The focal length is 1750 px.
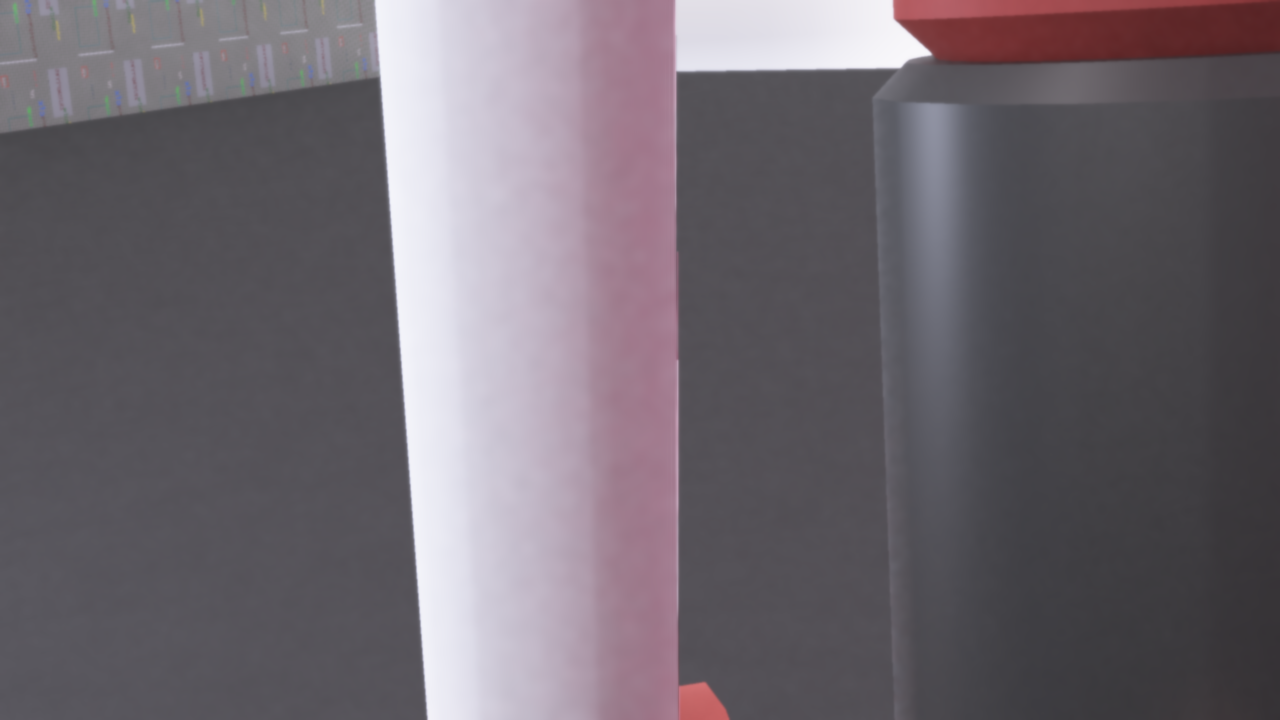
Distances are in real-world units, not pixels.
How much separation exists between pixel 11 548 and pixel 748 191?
166.8cm

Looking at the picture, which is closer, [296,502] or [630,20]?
[630,20]

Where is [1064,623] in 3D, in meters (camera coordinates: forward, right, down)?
(0.111, 0.027, 0.017)

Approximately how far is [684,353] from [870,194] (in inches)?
39.93

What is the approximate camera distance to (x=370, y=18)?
229.65 inches

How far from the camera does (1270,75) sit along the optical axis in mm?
100

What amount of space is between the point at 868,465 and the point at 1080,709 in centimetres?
119.4

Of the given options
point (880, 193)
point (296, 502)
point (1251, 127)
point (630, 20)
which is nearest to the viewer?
point (1251, 127)

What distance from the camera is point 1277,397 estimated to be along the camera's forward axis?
0.10 m

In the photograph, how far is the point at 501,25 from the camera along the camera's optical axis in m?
0.34

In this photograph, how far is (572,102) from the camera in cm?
34.7

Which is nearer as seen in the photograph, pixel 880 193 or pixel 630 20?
pixel 880 193

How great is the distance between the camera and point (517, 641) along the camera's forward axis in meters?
0.40

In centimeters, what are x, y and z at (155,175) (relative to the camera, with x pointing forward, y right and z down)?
(341.8, -94.9, -36.1)

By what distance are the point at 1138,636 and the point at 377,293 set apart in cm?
200.0

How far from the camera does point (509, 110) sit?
1.135 feet

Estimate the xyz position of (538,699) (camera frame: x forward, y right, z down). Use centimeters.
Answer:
(40.1, -2.3, 7.8)

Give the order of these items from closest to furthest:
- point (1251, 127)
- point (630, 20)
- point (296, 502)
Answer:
point (1251, 127) → point (630, 20) → point (296, 502)

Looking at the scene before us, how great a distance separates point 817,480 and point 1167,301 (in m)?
1.17

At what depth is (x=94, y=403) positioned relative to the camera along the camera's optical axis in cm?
162.4

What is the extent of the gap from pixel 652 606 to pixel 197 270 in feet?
6.56

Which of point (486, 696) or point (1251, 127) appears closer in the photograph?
point (1251, 127)

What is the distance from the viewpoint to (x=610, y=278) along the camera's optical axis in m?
0.37
